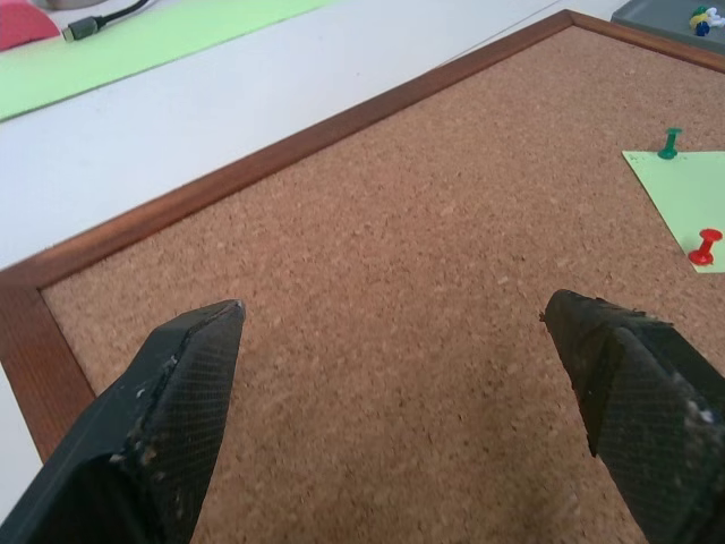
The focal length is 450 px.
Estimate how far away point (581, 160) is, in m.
0.20
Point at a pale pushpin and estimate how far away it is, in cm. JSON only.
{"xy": [668, 153], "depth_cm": 20.4}
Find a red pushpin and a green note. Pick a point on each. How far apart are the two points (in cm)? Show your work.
Red pushpin: at (700, 257), depth ~ 16.2 cm
Green note: at (685, 186), depth ~ 19.1 cm
Difference across the image ~ 3.6 cm
Depth difference = 19.1 - 16.2 = 2.9 cm
Total distance = sqrt(difference across the image**2 + depth difference**2) = sqrt(3.6**2 + 2.9**2) = 4.6 cm
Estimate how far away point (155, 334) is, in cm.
7.7
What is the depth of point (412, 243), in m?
0.17
